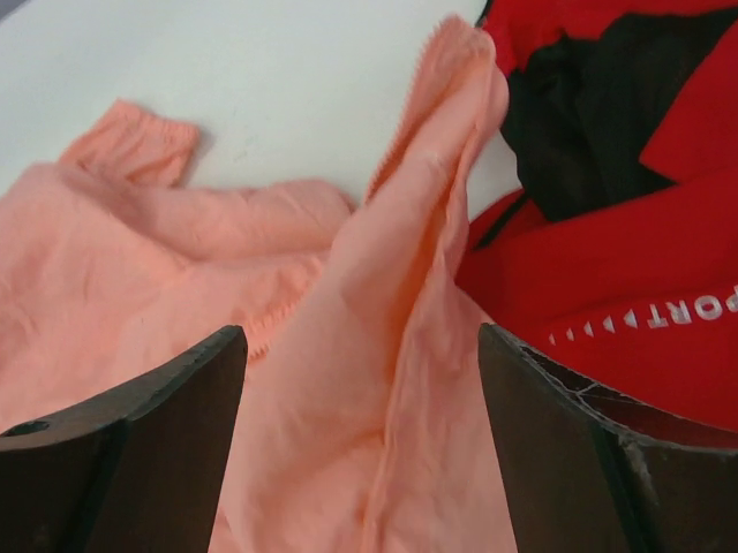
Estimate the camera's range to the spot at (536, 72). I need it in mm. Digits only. 310
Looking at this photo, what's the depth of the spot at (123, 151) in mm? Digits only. 414
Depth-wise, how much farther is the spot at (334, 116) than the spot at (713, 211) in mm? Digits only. 193
